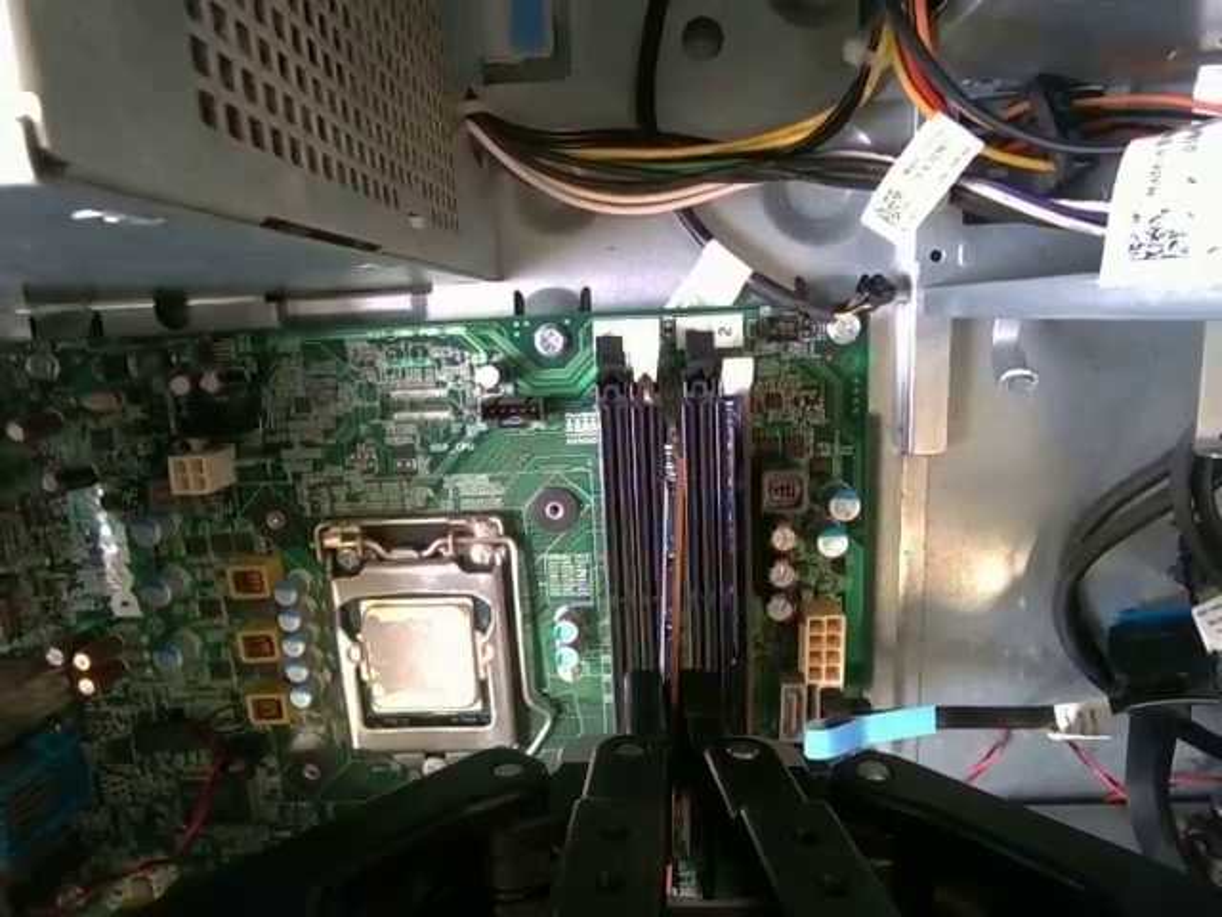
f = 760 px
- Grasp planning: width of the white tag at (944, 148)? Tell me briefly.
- Roughly 13 millimetres.
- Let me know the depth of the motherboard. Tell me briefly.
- I'd say 200 millimetres.
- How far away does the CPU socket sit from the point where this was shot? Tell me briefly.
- Around 198 millimetres.
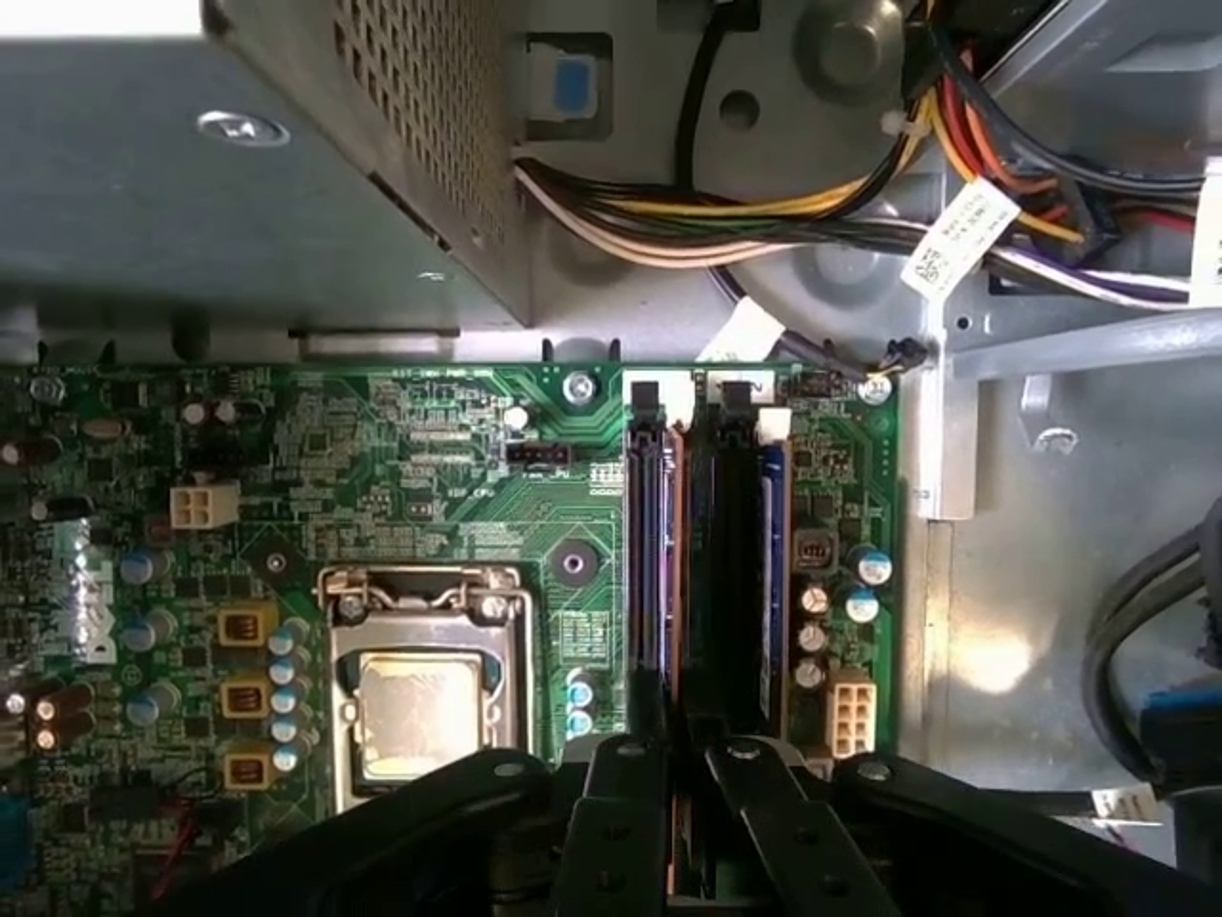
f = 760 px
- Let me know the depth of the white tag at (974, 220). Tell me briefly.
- I'd say 155 millimetres.
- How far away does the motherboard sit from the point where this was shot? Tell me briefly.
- Around 190 millimetres.
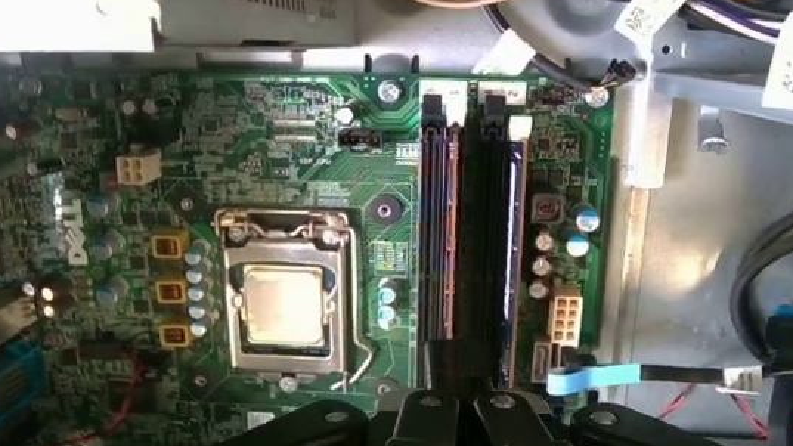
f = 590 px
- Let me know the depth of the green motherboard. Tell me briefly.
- I'd say 217 millimetres.
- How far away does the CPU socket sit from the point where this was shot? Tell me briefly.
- Around 220 millimetres.
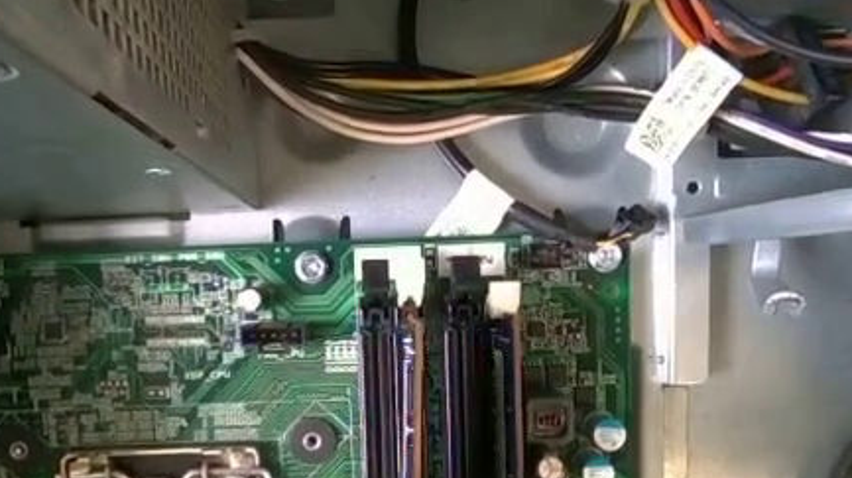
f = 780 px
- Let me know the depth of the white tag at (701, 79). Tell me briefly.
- I'd say 159 millimetres.
